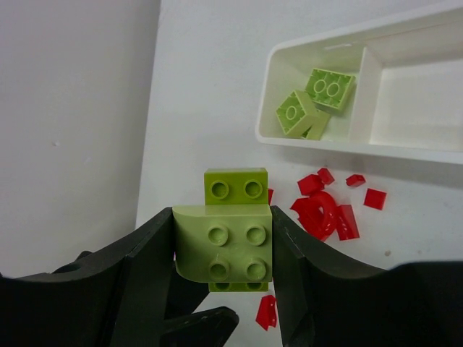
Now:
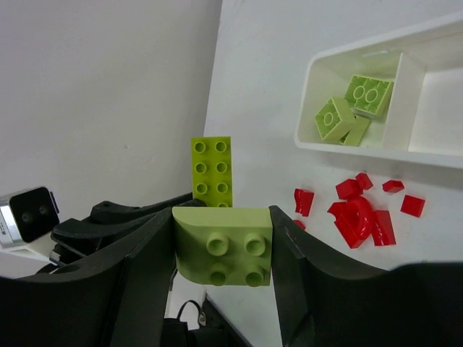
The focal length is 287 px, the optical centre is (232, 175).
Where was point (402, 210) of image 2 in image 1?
[365, 203]
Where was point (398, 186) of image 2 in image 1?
[361, 180]
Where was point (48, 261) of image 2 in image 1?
out of view
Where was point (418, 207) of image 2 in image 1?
[380, 200]
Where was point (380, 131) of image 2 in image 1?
[340, 125]
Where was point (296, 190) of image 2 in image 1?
hidden
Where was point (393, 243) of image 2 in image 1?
[357, 236]
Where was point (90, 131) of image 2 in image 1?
[8, 126]
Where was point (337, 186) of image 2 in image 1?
[299, 182]
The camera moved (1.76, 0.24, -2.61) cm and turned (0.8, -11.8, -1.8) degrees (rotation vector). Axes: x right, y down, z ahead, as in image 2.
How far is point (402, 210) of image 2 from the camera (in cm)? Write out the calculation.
In image 1: (365, 203)
Lens distortion: small
Without the rotation = (365, 203) rotated by (-0.8, 11.8, 1.8) degrees = (445, 217)
Shift in x = 445 - 402 = 43 px
Pixels from centre = 445 - 232 = 213 px
Depth = (focal length * move right - pixels from centre * move ahead) / shift = (287 * 1.76 - 213 * (-2.61)) / 43 = (505.12 - (-555.93)) / 43 = 1061.05 / 43 = 24.7 cm
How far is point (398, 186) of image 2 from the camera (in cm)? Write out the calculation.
In image 1: (361, 180)
Lens distortion: small
Without the rotation = (361, 180) rotated by (-0.8, 11.8, 1.8) degrees = (440, 190)
Shift in x = 440 - 398 = 42 px
Pixels from centre = 440 - 232 = 208 px
Depth = (focal length * move right - pixels from centre * move ahead) / shift = (287 * 1.76 - 208 * (-2.61)) / 42 = (505.12 - (-542.88)) / 42 = 1048 / 42 = 25.0 cm
